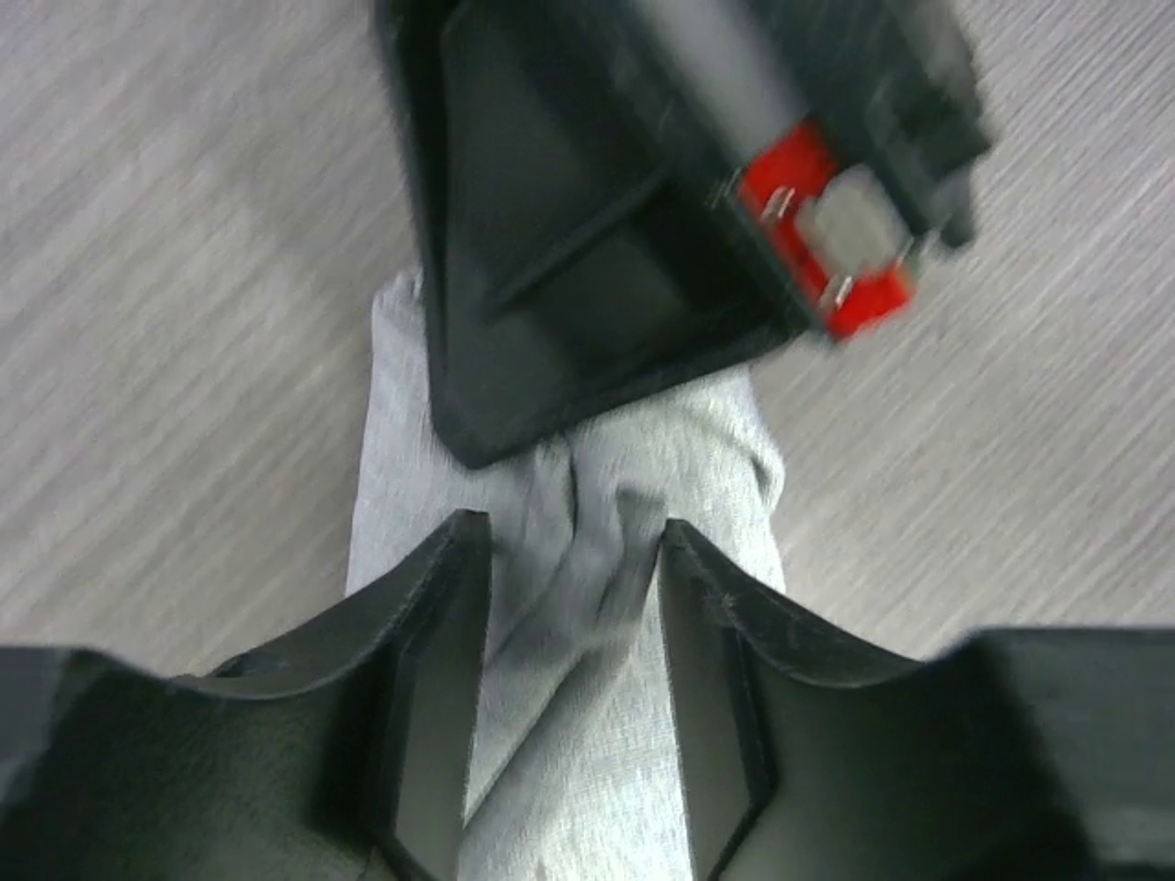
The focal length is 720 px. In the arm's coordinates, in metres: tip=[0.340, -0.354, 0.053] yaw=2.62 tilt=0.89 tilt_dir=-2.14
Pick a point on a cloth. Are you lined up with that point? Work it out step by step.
Cloth: at (573, 797)
Spot straight below the gripper: (570, 525)
Error right in the image ≈ 0.002 m
Error up in the image ≈ -0.067 m
Image right, in the arm's axes = (cos(yaw), sin(yaw)) = (cos(2.62), sin(2.62)) = (-0.867, 0.498)
Image up, in the arm's axes = (-sin(yaw), cos(yaw)) = (-0.498, -0.867)
Move = error right × image right + error up × image up = 0.002 × (-0.867, 0.498) + (-0.067) × (-0.498, -0.867) = (0.032, 0.059) m
Goal = tip + move = (0.340, -0.354) + (0.032, 0.059) = (0.372, -0.295) m
Distance to move = √(0.032² + 0.059²) = 0.067 m
Lined up (within 0.02 m)? 0.067 ≥ 0.02, so no
